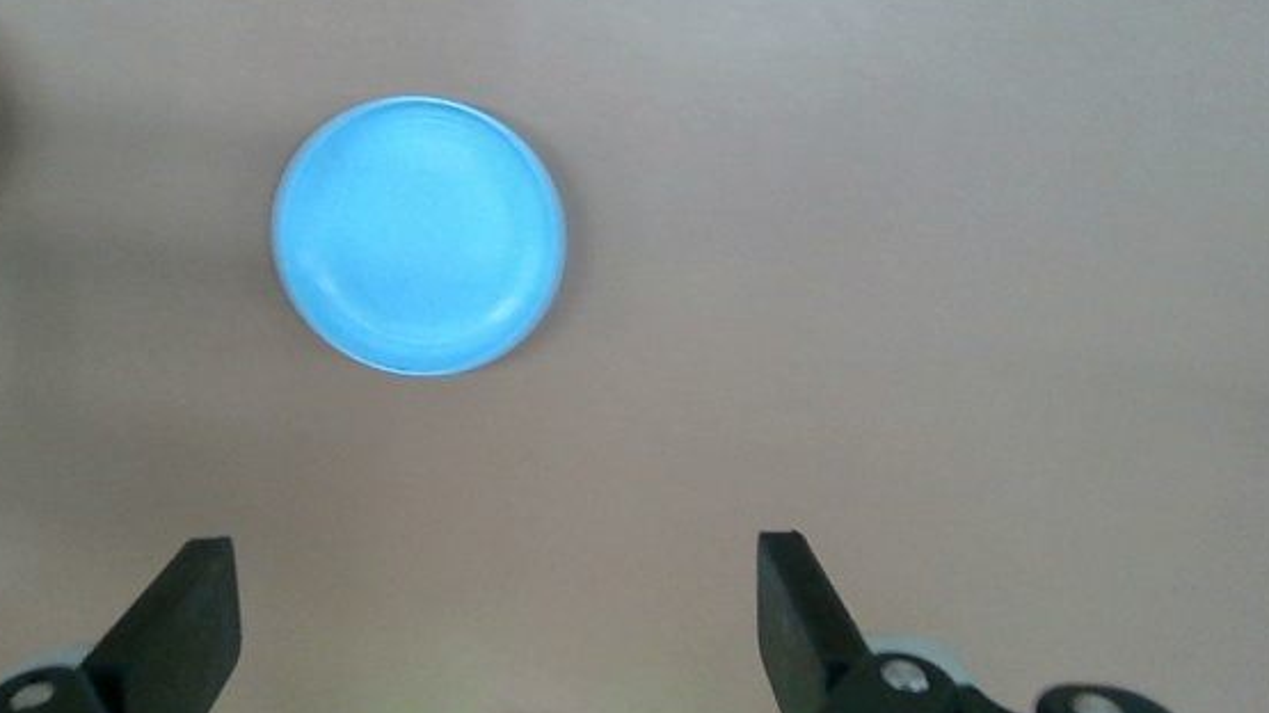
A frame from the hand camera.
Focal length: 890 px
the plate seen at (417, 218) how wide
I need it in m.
0.201
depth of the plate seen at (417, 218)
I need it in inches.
24.8
